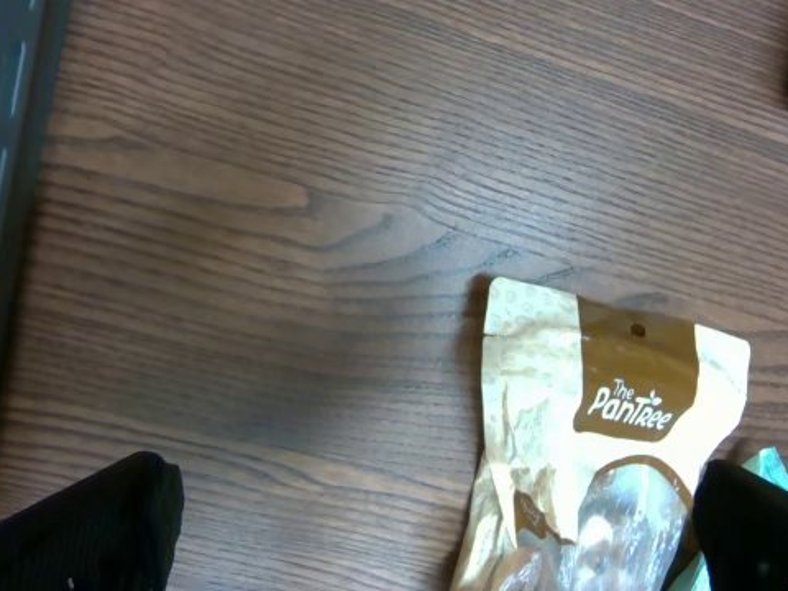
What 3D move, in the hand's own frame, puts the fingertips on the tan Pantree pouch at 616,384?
8.2 cm to the right; 6.6 cm down; 12.3 cm forward
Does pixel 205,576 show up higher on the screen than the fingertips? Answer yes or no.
no
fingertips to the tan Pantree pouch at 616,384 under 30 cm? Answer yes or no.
yes
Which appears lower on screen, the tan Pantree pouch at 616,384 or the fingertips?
the fingertips
